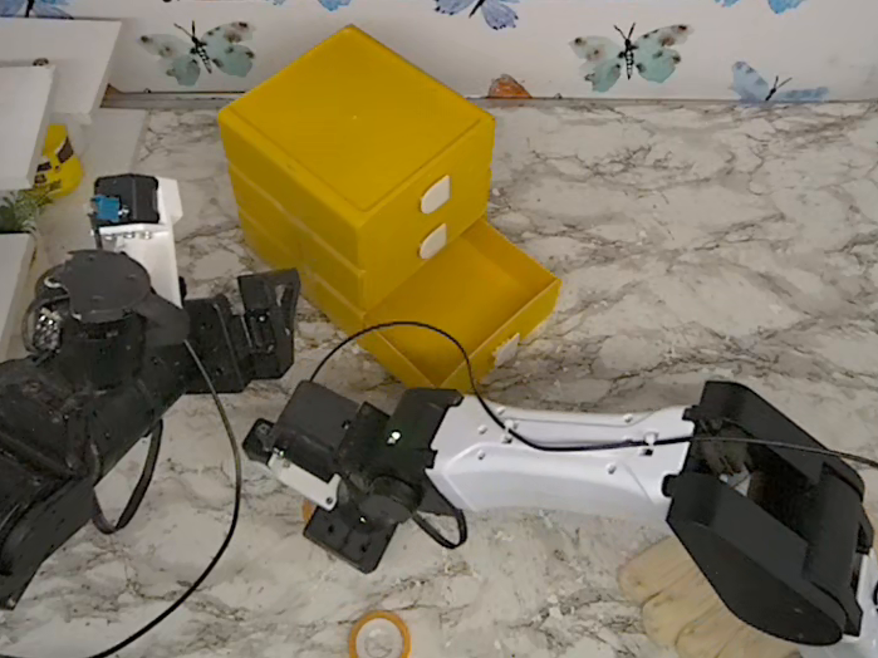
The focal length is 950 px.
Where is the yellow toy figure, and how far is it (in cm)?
(59, 166), 107.8 cm
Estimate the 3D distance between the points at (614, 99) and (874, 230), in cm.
35.5
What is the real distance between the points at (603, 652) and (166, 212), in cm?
55.3
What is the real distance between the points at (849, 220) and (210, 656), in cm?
83.9
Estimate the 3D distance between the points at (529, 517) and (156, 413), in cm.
46.8
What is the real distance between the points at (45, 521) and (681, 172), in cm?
89.9
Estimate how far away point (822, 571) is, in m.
0.50
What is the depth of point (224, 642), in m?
0.82
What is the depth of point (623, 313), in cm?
104.5
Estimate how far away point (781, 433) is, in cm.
53.3
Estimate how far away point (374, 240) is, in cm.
85.0
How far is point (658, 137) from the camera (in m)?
1.21
